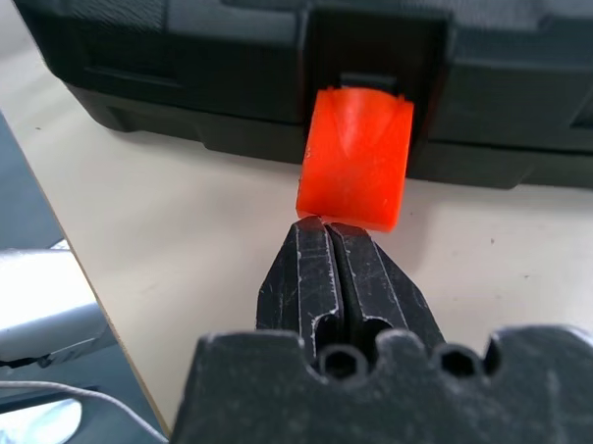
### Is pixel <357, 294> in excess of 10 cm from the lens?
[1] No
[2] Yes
[1] No

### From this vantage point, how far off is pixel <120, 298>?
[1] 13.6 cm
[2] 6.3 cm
[1] 13.6 cm

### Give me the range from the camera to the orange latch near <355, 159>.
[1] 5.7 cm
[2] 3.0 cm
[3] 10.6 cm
[3] 10.6 cm

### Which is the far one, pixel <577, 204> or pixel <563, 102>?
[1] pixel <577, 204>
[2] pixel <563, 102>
[1] pixel <577, 204>

